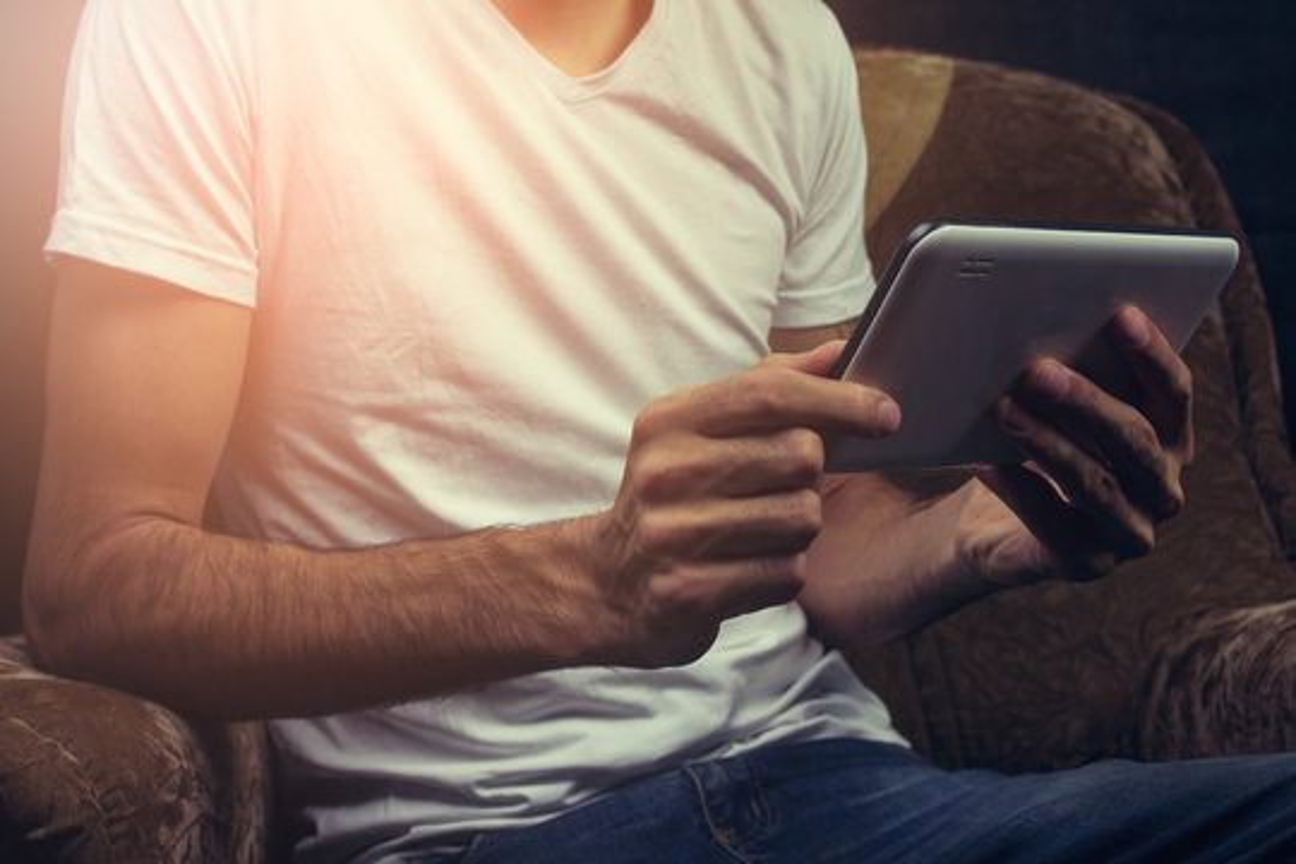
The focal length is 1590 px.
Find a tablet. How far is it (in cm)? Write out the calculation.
Location: (1009, 325)
Edge pixels: (826, 445), (1230, 238)
Size in pixels = √((1230 − 826)² + (445 − 238)²) = 454 px
Physical size ≈ 18.0 cm
Depth = focal length × physical size / size in pixels = 1590 × 18.0 / 454 = 63.0 cm
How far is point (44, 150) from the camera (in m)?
0.86
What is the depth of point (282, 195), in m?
0.71
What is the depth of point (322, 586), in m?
0.67
